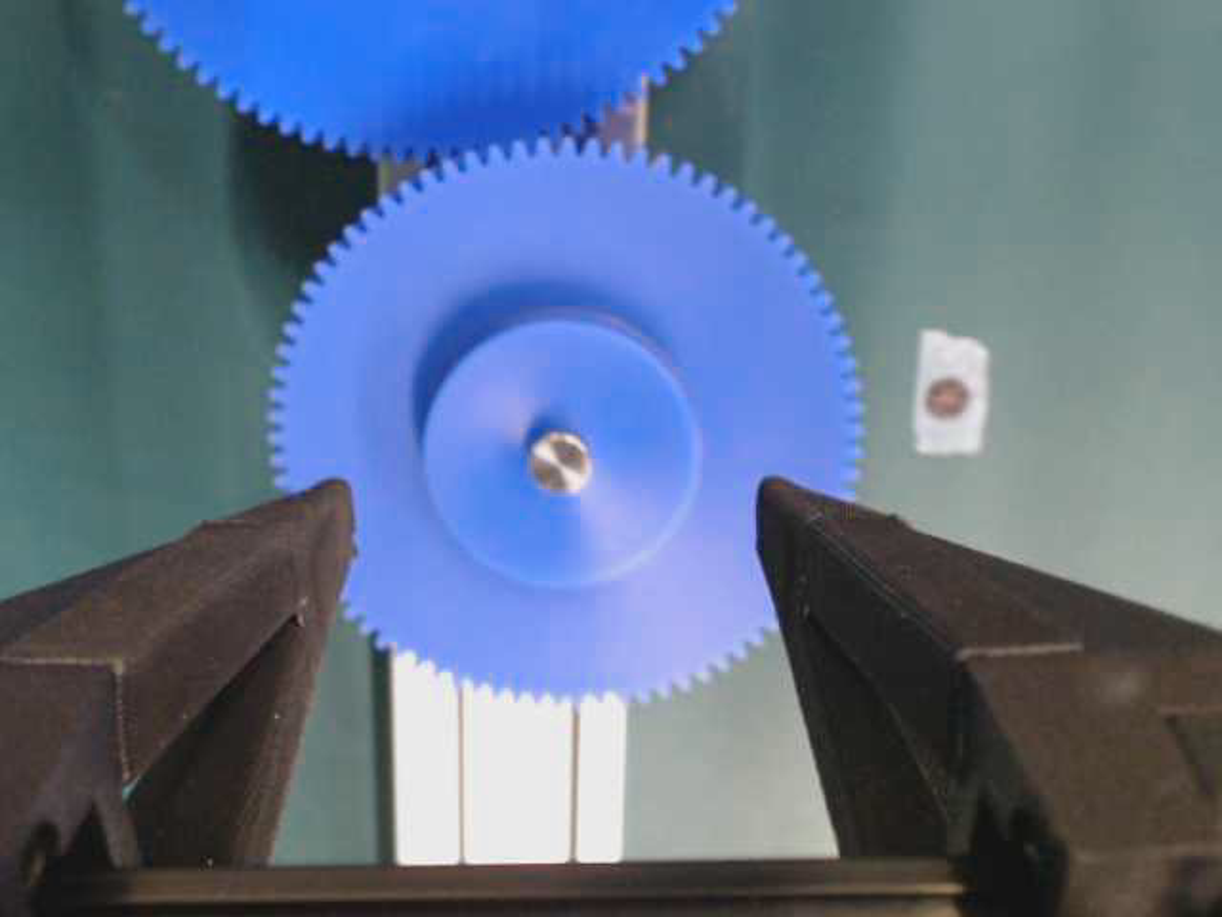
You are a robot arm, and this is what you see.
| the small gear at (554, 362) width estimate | 12 centimeters |
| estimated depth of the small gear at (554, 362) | 24 centimeters |
